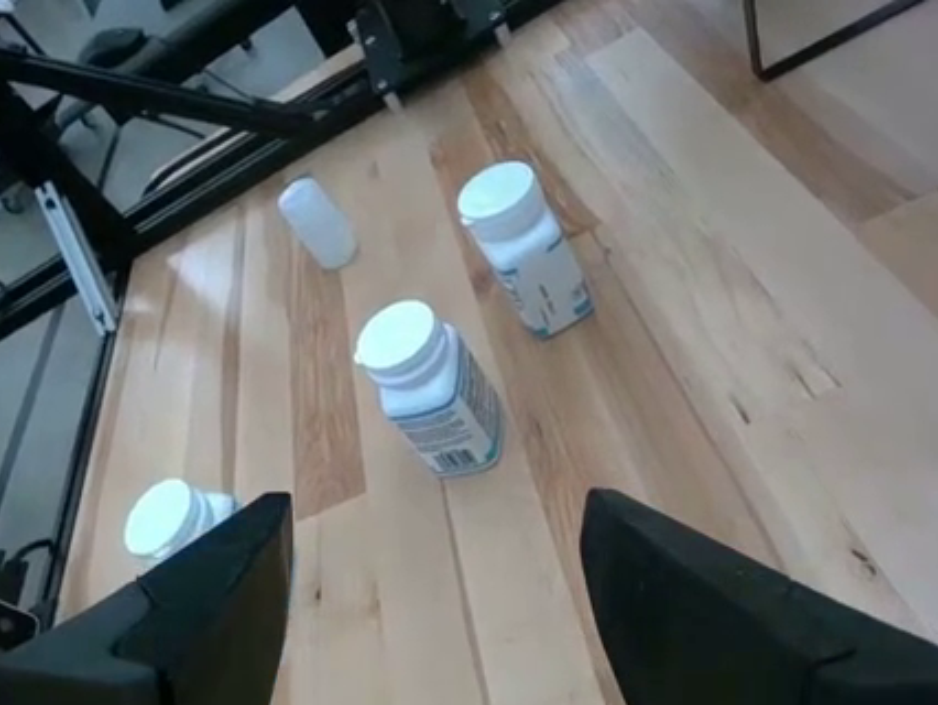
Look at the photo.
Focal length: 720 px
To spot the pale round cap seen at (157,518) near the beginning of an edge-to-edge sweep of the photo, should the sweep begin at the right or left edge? left
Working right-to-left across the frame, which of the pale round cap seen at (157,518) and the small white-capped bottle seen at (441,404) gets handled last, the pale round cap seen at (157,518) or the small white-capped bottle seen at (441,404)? the pale round cap
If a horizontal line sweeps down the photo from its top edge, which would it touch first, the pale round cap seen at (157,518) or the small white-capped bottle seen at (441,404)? the small white-capped bottle
